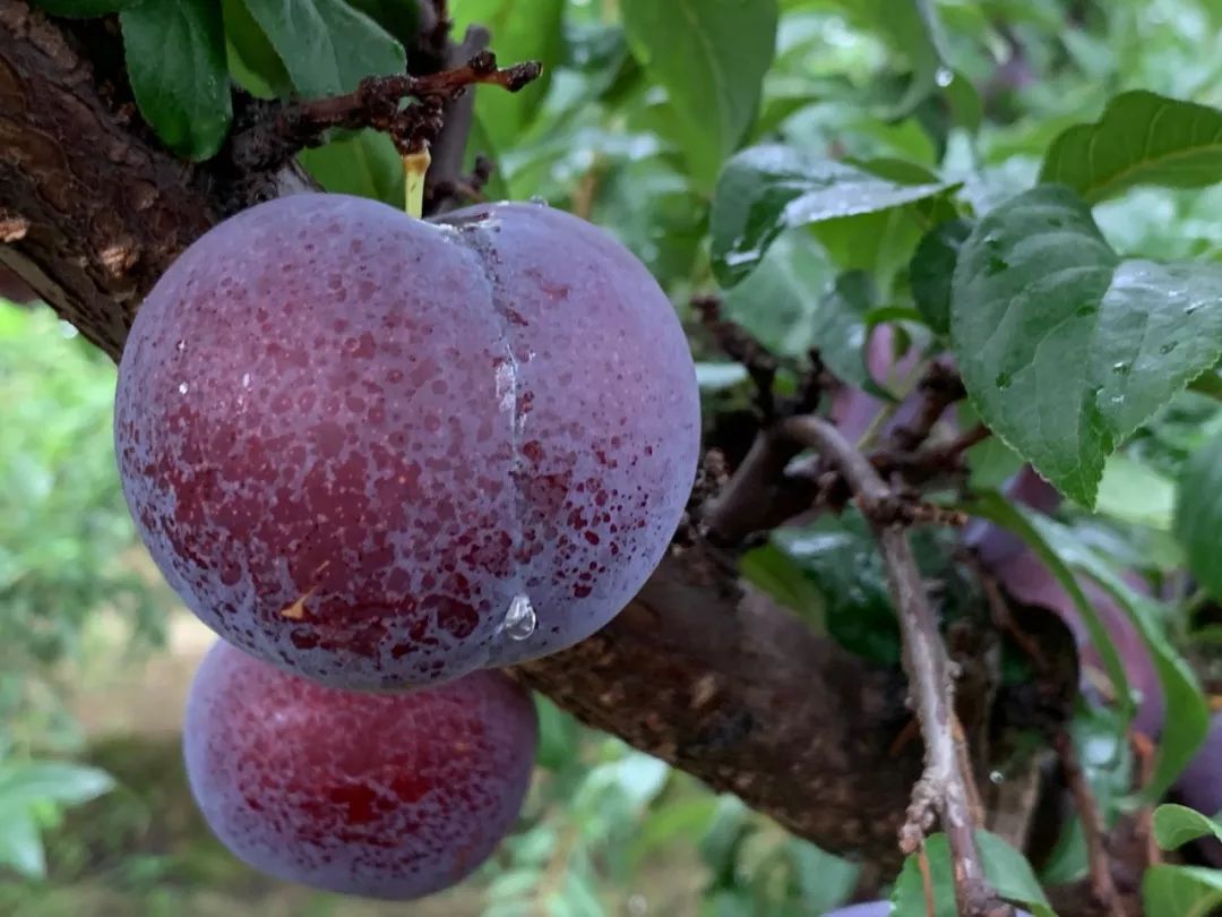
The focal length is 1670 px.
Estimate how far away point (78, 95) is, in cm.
18.4
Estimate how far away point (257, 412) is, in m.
0.169
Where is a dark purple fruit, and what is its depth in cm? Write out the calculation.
Position in the image: (356, 776)
Edges: (186, 755), (523, 793)
Size in pixels = √((523 - 186)² + (793 - 755)²) = 339 px
Physical size ≈ 5.0 cm
Depth = focal length · physical size / size in pixels = 1670 · 5.0 / 339 = 24.6 cm
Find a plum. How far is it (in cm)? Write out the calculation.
Position in the image: (403, 434)
Edges: (115, 434), (697, 434)
Size in pixels = 697 - 115 = 582 px
Physical size ≈ 6.1 cm
Depth = focal length · physical size / size in pixels = 1670 · 6.1 / 582 = 17.5 cm
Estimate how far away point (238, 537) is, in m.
0.171
